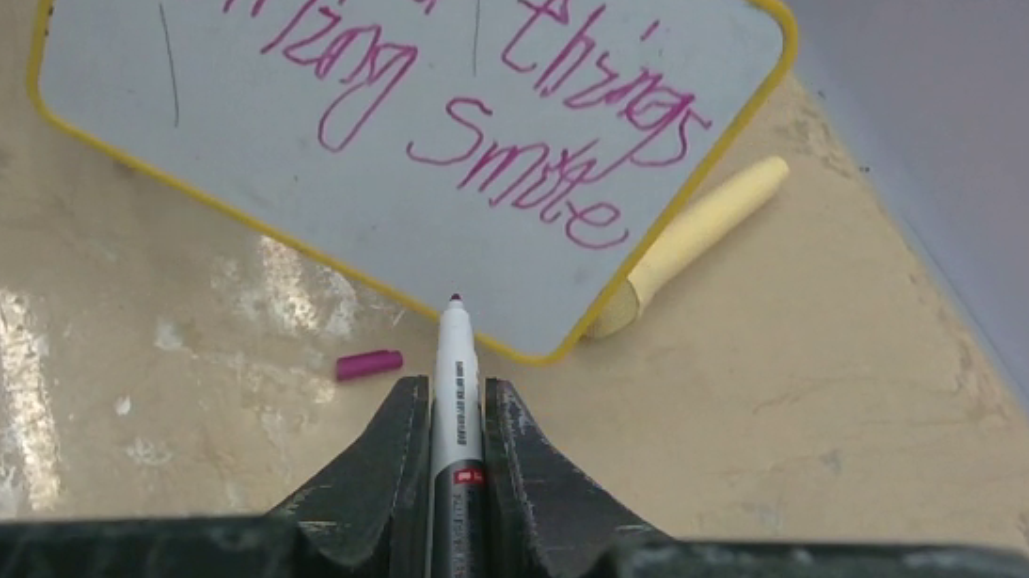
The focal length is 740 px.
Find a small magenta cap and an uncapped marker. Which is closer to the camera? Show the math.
Small magenta cap: at (371, 366), depth ≈ 44.7 cm
Uncapped marker: at (456, 467), depth ≈ 11.8 cm
Compare the depths: 11.8 < 44.7
Closer to the camera: uncapped marker
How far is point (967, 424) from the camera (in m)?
0.536
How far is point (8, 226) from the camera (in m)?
0.442
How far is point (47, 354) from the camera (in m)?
0.416
